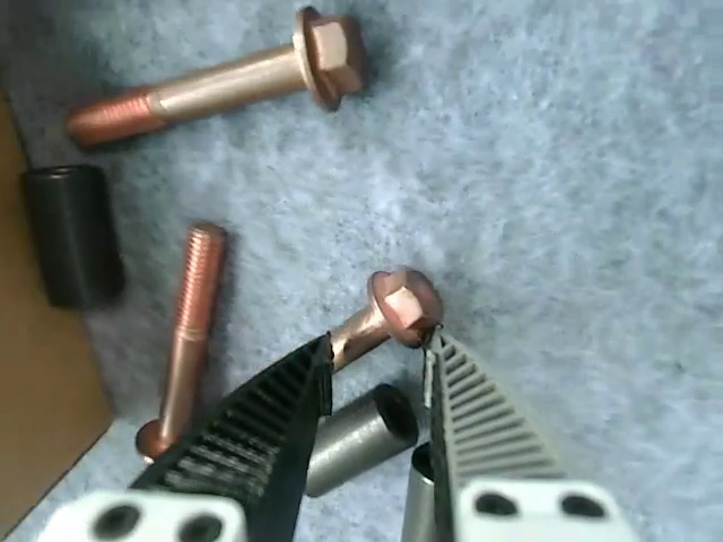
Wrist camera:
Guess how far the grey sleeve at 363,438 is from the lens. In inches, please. 5.3
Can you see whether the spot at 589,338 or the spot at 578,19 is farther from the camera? spot at 589,338
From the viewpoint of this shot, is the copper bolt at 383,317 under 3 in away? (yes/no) no
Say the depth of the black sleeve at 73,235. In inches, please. 5.0
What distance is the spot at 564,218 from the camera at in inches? 4.6
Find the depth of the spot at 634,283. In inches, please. 4.7
